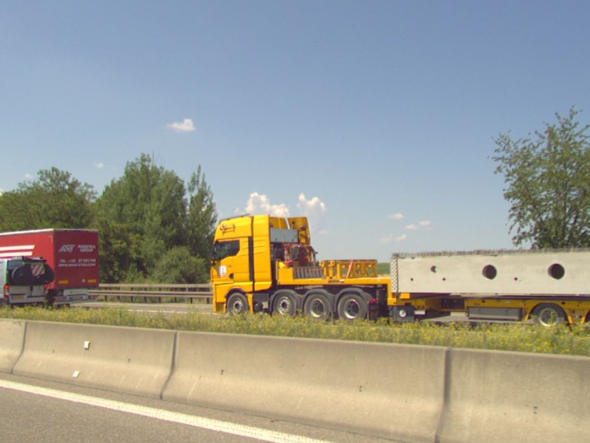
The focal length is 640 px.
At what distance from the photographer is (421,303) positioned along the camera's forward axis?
19.1m

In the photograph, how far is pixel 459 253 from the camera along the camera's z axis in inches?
726

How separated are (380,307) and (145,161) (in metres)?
50.8

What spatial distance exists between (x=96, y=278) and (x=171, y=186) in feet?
117

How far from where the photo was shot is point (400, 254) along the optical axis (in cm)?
1941

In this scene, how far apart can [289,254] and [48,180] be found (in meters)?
46.7

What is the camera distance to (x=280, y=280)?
72.8 feet

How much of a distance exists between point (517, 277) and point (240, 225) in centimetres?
1027

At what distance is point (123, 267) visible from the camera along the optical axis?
195 feet

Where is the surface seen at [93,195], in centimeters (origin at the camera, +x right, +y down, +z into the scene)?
(-2054, -257, 6431)

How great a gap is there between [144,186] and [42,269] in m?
42.7

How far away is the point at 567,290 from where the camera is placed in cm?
1646

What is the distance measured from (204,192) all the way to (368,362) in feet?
211

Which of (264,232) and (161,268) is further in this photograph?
(161,268)

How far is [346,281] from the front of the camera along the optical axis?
20734mm

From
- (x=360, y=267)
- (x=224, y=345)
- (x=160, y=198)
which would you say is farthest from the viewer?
(x=160, y=198)

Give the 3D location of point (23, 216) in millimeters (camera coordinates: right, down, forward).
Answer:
(-27732, -547, 63999)

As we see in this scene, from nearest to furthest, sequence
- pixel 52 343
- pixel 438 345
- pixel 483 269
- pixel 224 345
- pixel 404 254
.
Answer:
pixel 438 345 → pixel 224 345 → pixel 52 343 → pixel 483 269 → pixel 404 254

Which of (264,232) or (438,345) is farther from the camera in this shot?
(264,232)

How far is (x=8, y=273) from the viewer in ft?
83.6

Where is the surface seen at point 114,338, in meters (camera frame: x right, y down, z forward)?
(-2.42, 1.51, 8.38)

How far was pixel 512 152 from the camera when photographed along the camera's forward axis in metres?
32.5
